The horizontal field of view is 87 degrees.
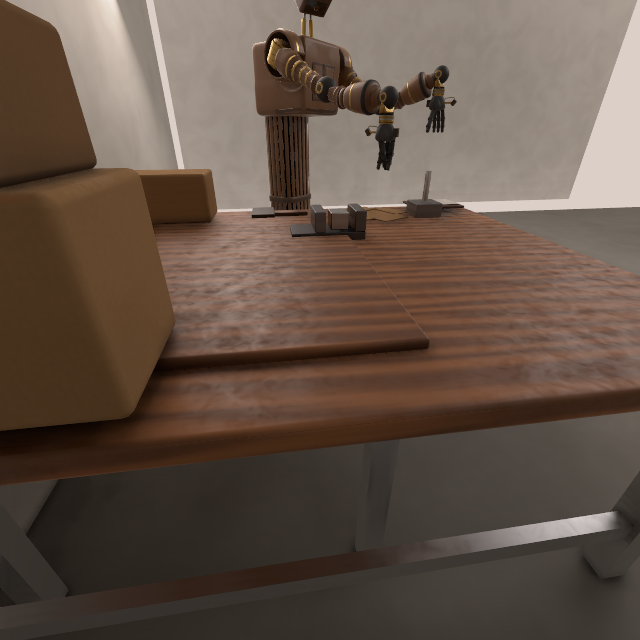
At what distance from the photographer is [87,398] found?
1.277 feet

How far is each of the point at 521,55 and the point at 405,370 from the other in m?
6.713

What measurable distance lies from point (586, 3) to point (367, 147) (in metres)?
3.616

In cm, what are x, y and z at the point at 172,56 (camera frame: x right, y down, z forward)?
(-197.7, -353.1, 448.4)

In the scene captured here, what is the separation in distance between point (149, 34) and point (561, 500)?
385.9 centimetres

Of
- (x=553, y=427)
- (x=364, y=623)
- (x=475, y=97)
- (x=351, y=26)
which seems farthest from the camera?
(x=475, y=97)

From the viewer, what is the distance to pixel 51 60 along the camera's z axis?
1.262 ft

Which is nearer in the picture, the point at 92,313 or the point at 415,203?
the point at 92,313

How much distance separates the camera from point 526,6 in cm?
475.1

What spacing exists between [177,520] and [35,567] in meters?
0.365

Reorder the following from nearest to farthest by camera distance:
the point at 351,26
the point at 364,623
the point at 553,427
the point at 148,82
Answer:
1. the point at 364,623
2. the point at 553,427
3. the point at 148,82
4. the point at 351,26

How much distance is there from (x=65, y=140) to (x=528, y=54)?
271.91 inches

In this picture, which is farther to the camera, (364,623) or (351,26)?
(351,26)

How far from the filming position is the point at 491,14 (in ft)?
15.552

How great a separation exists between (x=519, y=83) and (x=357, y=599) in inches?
270.69

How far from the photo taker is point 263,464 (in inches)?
50.66

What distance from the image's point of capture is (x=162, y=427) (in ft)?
1.430

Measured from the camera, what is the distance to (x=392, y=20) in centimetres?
462.0

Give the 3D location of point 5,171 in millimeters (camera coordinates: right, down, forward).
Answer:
(-288, -136, 306)

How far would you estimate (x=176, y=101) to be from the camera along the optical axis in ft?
15.507

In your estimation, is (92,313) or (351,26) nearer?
(92,313)

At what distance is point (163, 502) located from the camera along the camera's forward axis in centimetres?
115.6

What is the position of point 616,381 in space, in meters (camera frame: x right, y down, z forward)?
(0.455, 0.094, 0.513)
